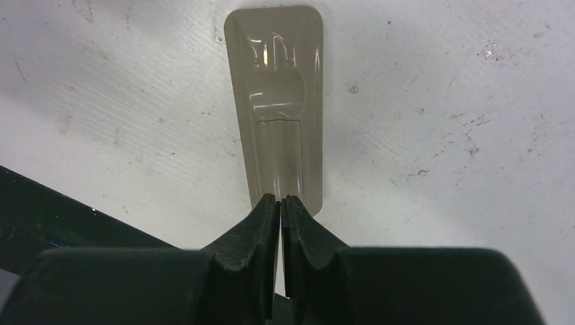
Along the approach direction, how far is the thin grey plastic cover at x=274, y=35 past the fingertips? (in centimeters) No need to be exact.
6cm

